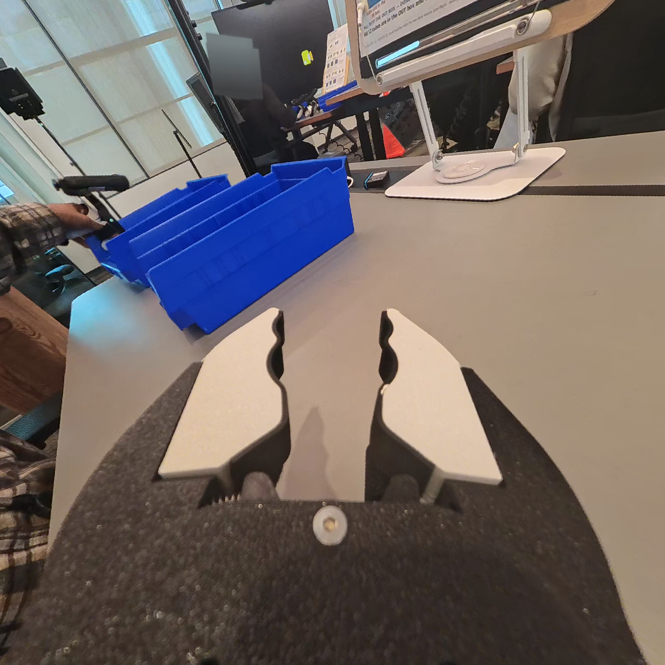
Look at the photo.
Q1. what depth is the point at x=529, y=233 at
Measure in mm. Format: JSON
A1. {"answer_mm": 292}

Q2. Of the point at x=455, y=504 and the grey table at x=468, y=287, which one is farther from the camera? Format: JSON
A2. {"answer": "grey table at x=468, y=287"}

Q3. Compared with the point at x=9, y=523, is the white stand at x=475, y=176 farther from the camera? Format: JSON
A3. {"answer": true}

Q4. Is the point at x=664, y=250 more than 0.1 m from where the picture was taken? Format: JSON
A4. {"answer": true}

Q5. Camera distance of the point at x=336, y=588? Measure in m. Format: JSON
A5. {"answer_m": 0.042}

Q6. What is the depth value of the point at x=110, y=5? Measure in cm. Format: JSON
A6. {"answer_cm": 346.7}

